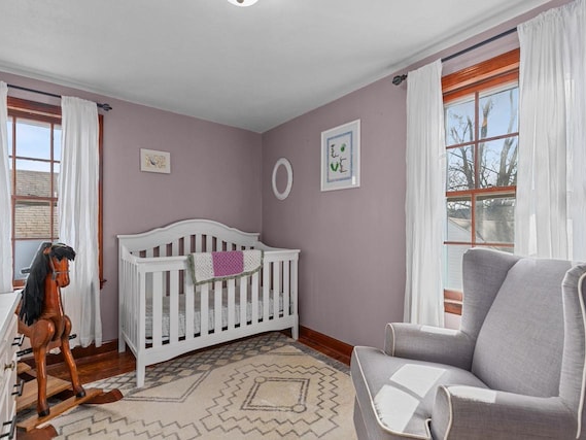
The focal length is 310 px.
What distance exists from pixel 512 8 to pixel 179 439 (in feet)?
9.45

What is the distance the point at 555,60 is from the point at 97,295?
3392 mm

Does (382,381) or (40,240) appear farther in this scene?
(40,240)

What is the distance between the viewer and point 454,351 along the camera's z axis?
4.87 ft

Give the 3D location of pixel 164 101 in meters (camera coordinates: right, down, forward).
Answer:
(-1.20, -1.10, 2.93)

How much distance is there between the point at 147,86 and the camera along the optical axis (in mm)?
2608

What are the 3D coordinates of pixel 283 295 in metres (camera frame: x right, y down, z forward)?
(-0.09, 0.73, 3.04)

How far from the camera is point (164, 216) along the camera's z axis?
10.2 ft

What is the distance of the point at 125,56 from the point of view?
214 centimetres

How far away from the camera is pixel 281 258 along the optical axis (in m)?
3.02

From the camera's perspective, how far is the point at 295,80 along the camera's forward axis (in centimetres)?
253

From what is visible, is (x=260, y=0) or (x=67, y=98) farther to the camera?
(x=67, y=98)

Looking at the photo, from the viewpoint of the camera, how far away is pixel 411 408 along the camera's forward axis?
3.59 ft

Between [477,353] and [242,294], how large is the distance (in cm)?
182

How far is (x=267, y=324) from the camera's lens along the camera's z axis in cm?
290

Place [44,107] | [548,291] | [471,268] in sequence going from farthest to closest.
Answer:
[44,107], [471,268], [548,291]

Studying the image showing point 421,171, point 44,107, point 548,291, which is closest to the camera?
point 548,291

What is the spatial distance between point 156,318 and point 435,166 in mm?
2205

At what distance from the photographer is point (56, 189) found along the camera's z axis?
8.61 ft

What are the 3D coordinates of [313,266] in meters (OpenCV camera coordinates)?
(0.20, 0.46, 3.10)

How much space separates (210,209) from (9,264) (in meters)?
1.69

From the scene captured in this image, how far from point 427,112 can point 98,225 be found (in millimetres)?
2744

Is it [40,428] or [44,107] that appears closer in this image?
[40,428]
